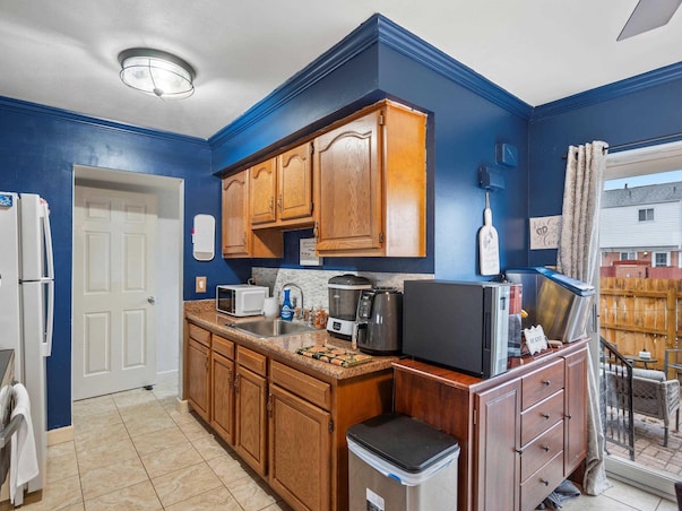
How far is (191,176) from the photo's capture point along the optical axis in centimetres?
346

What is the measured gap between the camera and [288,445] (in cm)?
194

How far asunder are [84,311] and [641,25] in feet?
15.2

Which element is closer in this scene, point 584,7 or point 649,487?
point 584,7

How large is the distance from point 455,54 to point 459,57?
0.04m

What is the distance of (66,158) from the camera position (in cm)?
290

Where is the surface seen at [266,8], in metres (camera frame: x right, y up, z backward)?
(-0.33, 1.08, -1.66)

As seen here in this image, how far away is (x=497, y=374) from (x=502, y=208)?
1.31 meters

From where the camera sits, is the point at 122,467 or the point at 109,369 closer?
the point at 122,467

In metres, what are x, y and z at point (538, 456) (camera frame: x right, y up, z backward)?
(1.01, -1.02, -1.87)

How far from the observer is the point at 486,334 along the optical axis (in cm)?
155

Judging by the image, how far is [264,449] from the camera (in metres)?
2.15

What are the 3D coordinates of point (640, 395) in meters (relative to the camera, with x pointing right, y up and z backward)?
(2.09, -0.97, -2.56)

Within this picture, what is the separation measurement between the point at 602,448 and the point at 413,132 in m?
2.22

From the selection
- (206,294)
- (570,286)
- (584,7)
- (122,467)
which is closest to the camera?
(584,7)

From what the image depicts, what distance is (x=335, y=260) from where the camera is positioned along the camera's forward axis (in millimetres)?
2809

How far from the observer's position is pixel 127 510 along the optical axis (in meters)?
2.06

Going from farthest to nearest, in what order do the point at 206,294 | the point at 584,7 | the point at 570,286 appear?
the point at 206,294 → the point at 570,286 → the point at 584,7

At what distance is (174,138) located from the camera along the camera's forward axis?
3355mm

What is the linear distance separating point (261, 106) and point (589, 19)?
194 centimetres

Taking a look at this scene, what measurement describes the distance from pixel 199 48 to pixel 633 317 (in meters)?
3.13

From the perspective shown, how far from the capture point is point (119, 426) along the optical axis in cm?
309
